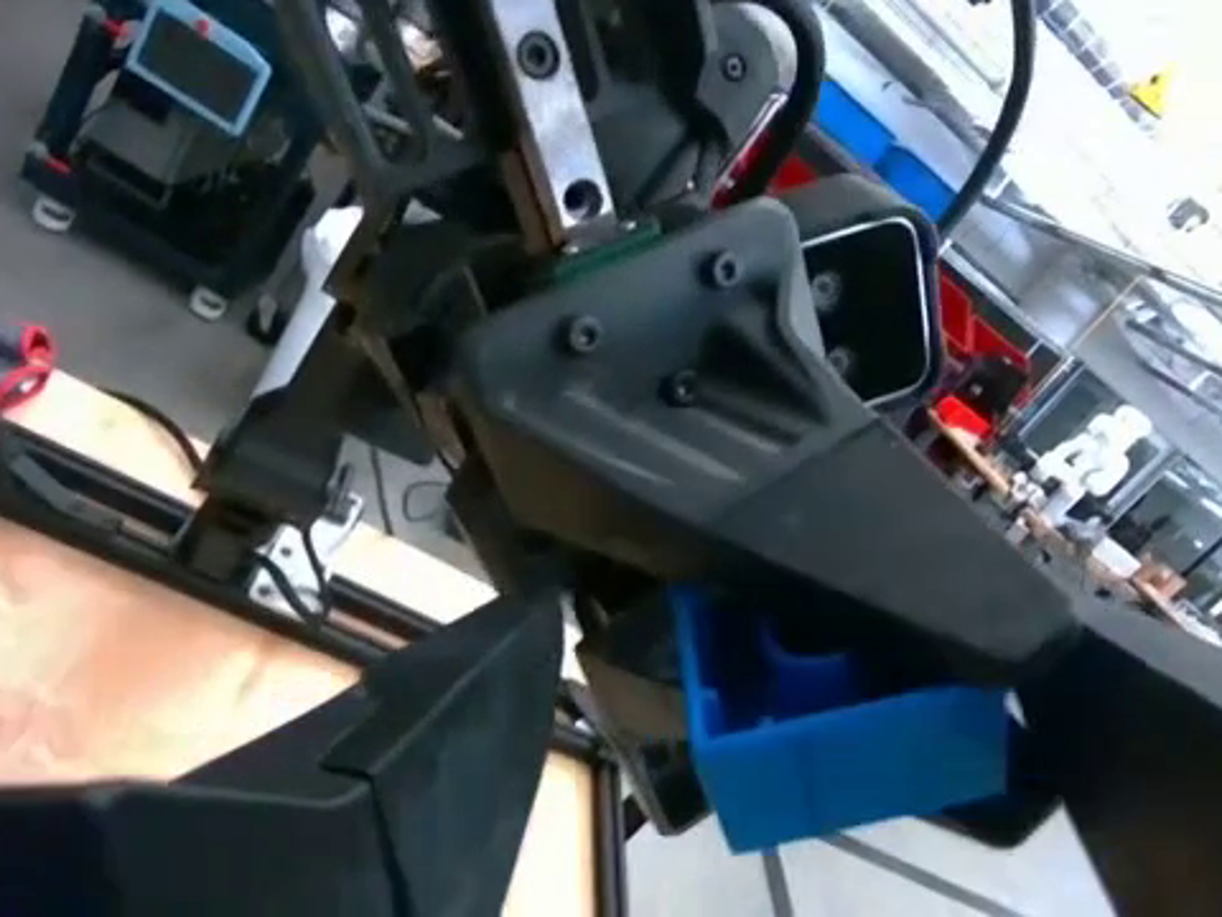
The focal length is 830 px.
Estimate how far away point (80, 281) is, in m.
2.22
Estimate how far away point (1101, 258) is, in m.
4.64
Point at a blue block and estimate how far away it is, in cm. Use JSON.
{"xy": [831, 752], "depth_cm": 9.1}
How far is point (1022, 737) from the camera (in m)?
0.09
